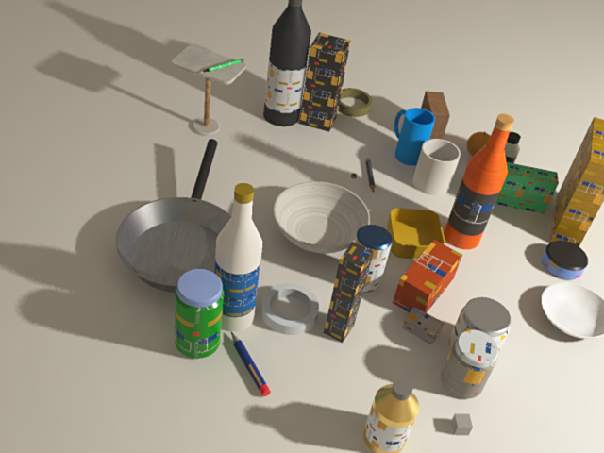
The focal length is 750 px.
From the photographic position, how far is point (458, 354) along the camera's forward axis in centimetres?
123.0

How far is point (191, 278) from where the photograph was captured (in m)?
1.201

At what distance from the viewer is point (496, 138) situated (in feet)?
4.553

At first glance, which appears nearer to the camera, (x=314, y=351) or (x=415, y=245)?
(x=314, y=351)

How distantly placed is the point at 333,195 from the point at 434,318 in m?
0.352

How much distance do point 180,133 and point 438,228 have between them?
24.64 inches

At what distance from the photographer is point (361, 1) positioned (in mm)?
2311

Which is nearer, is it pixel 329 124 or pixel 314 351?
pixel 314 351

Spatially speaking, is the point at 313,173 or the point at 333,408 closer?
the point at 333,408

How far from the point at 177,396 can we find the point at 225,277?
0.207m

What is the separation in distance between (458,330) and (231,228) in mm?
442

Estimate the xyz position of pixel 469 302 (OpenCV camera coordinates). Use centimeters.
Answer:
(29.0, 13.2, 130.8)

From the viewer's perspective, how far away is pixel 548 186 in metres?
1.614

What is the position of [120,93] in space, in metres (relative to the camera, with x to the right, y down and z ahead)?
(-0.442, -0.323, 1.807)

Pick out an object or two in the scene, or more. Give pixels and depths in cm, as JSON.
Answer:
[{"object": "bottle", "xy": [287, 66], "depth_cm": 167.4}, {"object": "jar", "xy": [469, 363], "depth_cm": 121.8}]

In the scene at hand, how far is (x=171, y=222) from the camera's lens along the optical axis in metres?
1.498

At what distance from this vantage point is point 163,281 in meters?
1.381

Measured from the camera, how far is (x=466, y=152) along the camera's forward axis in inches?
70.82
